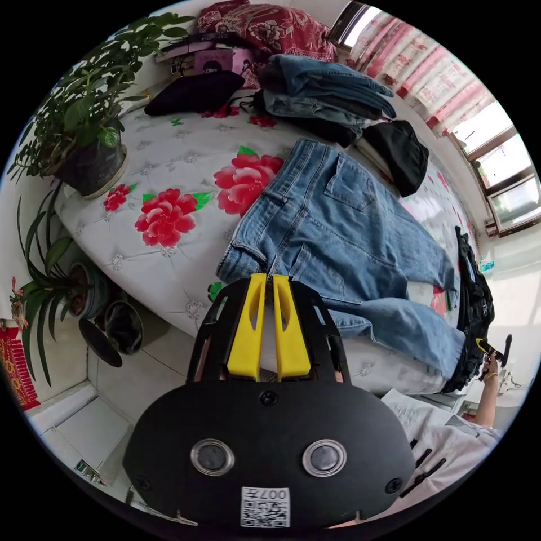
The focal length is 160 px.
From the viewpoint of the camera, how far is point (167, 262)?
248mm

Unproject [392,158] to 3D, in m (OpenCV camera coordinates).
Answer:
(0.409, -0.398, 0.354)

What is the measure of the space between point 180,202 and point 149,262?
136 millimetres

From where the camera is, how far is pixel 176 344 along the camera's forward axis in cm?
98.0

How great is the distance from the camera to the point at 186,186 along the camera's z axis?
278mm

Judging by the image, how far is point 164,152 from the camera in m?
0.276

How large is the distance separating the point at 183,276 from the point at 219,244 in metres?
0.087

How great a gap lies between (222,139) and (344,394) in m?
0.507

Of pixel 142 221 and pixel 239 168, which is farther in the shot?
pixel 239 168

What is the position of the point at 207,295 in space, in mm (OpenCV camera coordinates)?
(-111, 33, 254)

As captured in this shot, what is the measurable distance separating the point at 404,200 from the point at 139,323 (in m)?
1.370

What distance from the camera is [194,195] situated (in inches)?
11.00

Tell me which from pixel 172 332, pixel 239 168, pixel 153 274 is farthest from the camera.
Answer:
pixel 172 332

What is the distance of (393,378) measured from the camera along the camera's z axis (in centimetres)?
31.5

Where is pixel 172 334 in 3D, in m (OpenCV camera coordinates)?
(-0.740, 0.433, 0.981)

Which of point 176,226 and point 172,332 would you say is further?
point 172,332

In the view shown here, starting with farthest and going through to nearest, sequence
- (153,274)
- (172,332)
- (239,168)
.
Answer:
(172,332)
(239,168)
(153,274)

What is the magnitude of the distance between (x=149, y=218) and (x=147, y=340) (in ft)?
2.556

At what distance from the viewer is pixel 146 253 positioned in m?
0.239

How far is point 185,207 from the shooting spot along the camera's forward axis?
0.272 metres

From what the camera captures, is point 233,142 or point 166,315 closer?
point 166,315

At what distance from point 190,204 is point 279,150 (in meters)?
0.269

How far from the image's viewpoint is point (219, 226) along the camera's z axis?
281mm
